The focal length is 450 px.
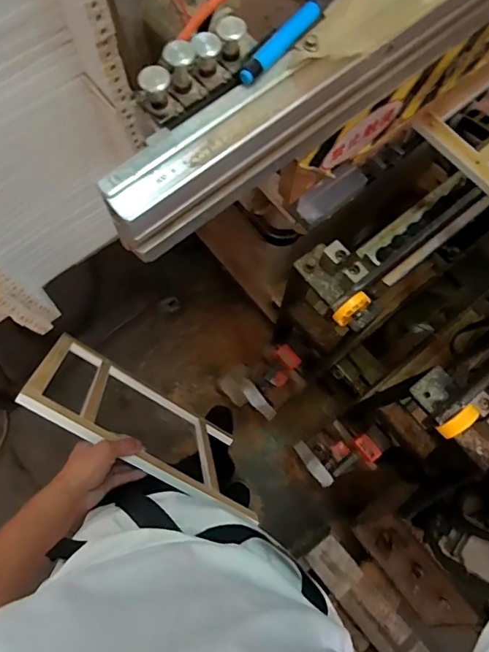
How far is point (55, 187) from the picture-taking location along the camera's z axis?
70.4 centimetres

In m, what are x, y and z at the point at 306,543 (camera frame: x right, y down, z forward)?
(0.187, 0.659, 1.377)

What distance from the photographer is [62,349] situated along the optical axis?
2.518 ft

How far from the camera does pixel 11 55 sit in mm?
498

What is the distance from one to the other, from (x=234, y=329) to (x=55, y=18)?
116.3 cm

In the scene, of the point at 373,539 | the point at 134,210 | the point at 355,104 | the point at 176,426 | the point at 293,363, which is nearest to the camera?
the point at 134,210

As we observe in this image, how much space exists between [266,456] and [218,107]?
4.359 feet

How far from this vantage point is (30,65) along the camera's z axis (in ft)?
1.701

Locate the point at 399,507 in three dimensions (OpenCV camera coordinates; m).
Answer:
(0.376, 0.441, 1.115)

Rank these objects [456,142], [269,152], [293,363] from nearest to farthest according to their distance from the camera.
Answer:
[269,152], [456,142], [293,363]

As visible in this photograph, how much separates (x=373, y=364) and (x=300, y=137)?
0.981 metres

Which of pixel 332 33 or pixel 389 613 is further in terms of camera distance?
pixel 389 613

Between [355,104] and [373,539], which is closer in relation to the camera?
[355,104]

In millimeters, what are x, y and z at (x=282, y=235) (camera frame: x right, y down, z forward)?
(85, -204, 1028)

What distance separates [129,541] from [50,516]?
16.5 cm

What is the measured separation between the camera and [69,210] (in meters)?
0.760

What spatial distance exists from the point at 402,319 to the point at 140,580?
1.436 meters

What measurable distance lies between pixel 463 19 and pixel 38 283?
0.748m

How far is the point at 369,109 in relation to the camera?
0.420 m

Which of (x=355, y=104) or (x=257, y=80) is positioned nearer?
(x=257, y=80)

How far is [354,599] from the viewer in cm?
126.1

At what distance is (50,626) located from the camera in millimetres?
246

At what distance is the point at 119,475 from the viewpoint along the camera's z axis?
0.643 metres
